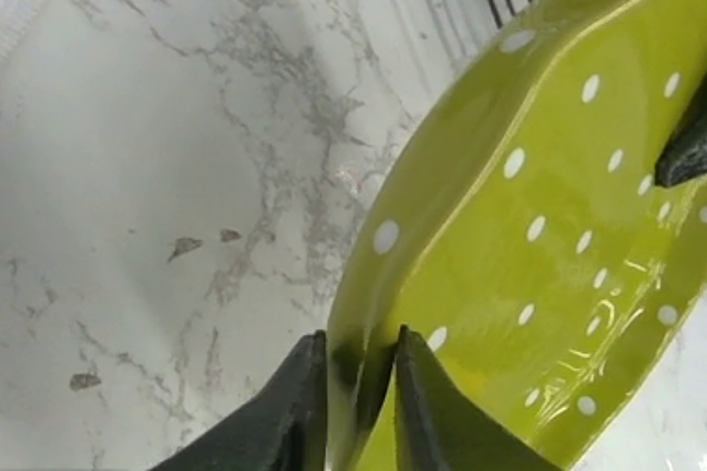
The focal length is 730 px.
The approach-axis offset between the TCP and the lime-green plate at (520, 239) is 4.5 centimeters.
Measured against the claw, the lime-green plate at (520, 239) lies right.
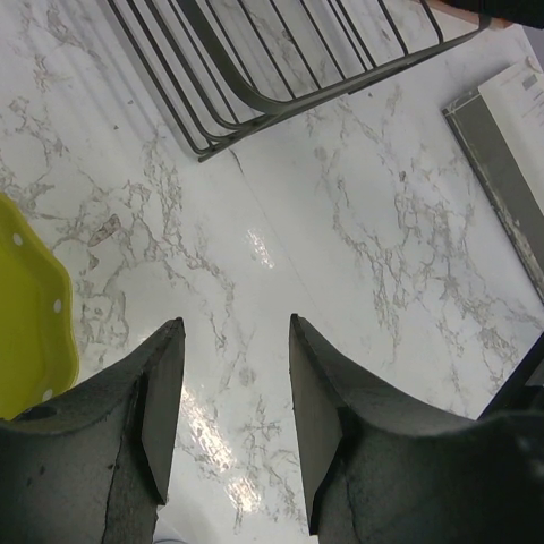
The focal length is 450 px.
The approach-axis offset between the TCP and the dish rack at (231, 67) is 12.1 centimeters.
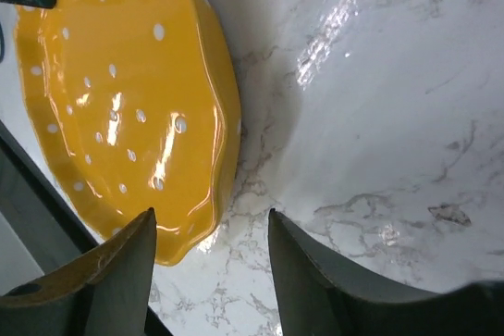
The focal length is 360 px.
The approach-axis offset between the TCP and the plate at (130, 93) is 8.5 centimeters.
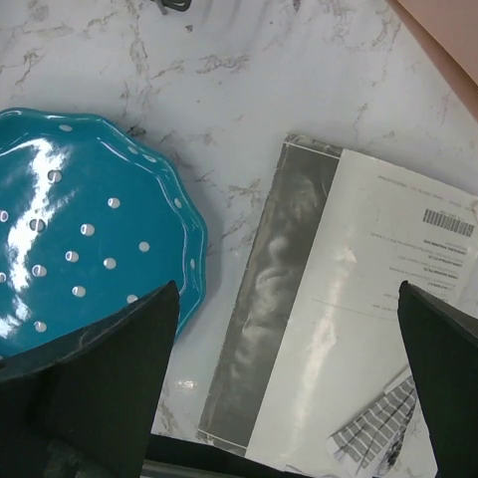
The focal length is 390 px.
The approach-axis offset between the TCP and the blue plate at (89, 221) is 10.7 centimeters.
